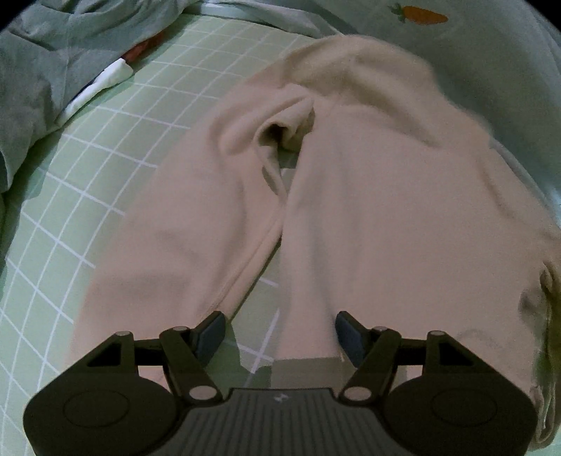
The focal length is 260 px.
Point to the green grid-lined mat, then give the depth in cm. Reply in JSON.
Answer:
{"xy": [105, 147], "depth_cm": 18.8}

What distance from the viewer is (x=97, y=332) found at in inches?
5.76

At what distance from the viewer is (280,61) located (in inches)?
8.83

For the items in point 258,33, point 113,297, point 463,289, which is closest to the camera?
point 113,297

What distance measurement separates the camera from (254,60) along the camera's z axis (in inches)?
9.58

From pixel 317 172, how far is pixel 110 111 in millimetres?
223

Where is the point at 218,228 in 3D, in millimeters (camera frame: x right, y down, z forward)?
(-43, -18, 180)

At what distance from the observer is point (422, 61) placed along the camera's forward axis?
0.746 feet

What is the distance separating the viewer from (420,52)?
0.217 m

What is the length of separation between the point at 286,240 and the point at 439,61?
302 millimetres

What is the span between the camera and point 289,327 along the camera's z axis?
0.533 feet

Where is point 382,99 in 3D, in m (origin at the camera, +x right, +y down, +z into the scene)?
(0.108, -0.164, 0.227)

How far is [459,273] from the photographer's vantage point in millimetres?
191

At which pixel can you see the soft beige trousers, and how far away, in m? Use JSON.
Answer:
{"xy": [378, 217], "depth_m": 0.196}

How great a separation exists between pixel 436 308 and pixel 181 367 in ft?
0.614

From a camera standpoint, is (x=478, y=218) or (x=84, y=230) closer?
(x=84, y=230)

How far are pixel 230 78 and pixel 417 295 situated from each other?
0.274 meters

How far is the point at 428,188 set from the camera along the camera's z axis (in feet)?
0.700

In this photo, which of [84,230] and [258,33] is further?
[258,33]
